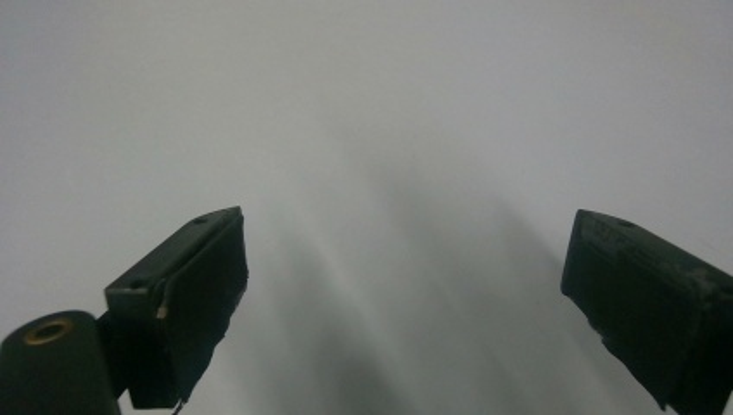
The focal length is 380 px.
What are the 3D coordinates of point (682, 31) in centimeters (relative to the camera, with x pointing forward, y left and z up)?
(20.2, -17.1, 9.5)

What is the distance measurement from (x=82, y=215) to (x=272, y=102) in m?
0.092

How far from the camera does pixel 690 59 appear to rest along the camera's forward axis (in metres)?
0.192

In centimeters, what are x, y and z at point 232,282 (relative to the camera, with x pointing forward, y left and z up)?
(8.6, 3.1, -1.7)

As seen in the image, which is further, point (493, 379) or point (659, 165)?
point (659, 165)

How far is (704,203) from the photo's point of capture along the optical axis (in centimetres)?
15.3

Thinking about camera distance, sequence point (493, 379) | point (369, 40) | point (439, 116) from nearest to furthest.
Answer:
point (493, 379) → point (439, 116) → point (369, 40)

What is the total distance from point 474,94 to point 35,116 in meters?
0.208

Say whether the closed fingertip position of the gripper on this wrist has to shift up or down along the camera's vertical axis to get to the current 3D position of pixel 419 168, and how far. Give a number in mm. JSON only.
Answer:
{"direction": "up", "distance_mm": 23}

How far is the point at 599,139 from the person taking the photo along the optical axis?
169 mm

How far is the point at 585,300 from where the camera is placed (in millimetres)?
83

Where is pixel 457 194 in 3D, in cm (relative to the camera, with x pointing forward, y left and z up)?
(15.5, -3.8, 0.5)

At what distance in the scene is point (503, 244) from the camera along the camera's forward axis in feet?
0.475

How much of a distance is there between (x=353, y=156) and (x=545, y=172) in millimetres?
83

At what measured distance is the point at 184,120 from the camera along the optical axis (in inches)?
6.85

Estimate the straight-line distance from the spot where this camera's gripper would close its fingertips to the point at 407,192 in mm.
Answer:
46

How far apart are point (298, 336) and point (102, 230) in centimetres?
9.0

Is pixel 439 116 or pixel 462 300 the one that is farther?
pixel 439 116

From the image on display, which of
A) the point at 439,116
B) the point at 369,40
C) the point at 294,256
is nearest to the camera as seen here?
the point at 294,256

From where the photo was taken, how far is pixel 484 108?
177 millimetres

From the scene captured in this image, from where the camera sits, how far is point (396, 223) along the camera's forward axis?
0.489 feet

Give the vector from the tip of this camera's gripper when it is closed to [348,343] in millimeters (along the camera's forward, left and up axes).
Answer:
(16, 15, -40)

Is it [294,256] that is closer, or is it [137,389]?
[137,389]

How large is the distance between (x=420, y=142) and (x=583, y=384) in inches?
4.27

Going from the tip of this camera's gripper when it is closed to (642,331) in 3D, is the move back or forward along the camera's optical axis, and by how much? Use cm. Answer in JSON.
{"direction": "back", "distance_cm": 4.4}

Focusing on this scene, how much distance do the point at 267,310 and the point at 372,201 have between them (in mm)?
58

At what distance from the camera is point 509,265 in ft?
0.462
